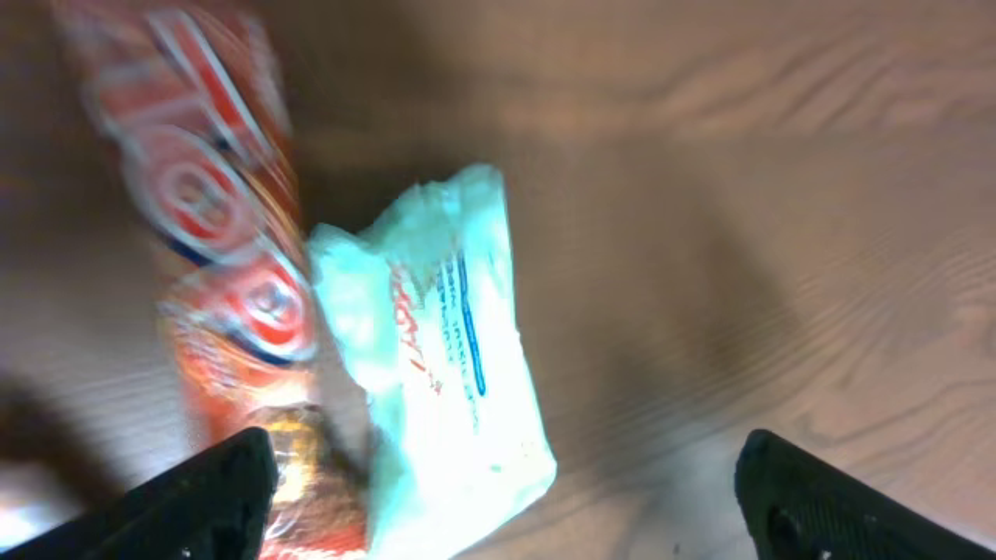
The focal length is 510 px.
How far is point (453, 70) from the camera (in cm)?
18.4
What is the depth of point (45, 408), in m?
0.131
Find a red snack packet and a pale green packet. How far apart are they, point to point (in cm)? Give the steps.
Red snack packet: at (175, 56), depth ≈ 12.3 cm
Pale green packet: at (413, 280), depth ≈ 14.0 cm
Difference in the image plane ≈ 7.9 cm
Depth difference = 14.0 - 12.3 = 1.7 cm
Total distance = √(difference in the image plane² + depth difference²) = √(7.9² + 1.7²) = 8.1 cm
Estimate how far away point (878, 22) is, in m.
0.341
